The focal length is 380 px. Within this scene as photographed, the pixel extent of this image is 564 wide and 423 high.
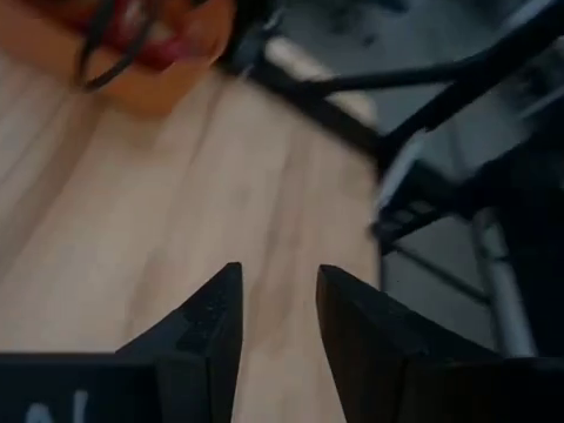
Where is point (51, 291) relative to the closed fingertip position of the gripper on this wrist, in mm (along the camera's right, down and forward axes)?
(-207, 52, 212)

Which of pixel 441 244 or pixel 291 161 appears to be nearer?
pixel 291 161

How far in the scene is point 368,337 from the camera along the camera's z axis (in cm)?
7.2

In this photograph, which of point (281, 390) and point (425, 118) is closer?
point (281, 390)

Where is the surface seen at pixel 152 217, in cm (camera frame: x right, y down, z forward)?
(-14.6, 0.7, 41.5)

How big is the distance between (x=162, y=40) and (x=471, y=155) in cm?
354.6

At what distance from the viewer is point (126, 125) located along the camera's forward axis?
453 millimetres

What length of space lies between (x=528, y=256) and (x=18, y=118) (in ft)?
10.491

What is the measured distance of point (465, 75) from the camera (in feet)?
2.001

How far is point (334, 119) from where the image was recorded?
717mm

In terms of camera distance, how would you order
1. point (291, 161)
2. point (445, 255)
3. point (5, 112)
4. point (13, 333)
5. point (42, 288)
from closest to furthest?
1. point (13, 333)
2. point (42, 288)
3. point (5, 112)
4. point (291, 161)
5. point (445, 255)

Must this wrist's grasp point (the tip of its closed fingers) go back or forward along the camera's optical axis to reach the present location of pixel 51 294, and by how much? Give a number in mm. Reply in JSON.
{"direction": "forward", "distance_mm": 211}

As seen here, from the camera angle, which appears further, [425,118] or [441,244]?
[441,244]

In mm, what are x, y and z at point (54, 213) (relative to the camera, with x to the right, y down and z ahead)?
(-223, 2, 354)

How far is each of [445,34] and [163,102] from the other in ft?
17.913

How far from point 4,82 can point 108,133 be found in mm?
117

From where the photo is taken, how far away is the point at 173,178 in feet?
1.503

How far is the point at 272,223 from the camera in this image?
52.1 centimetres

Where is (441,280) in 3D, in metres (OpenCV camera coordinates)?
(0.950, 0.414, 2.367)

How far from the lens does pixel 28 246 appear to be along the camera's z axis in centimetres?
32.6

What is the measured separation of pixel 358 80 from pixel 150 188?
0.393 metres

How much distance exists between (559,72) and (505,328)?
3.815m

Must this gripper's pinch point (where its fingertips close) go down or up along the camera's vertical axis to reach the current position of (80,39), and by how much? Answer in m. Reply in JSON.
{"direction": "up", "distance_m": 0.201}

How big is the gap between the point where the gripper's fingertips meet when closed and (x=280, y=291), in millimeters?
374

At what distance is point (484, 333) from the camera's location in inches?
93.81

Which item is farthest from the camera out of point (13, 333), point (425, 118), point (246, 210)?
point (425, 118)

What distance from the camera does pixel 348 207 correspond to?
2.109ft
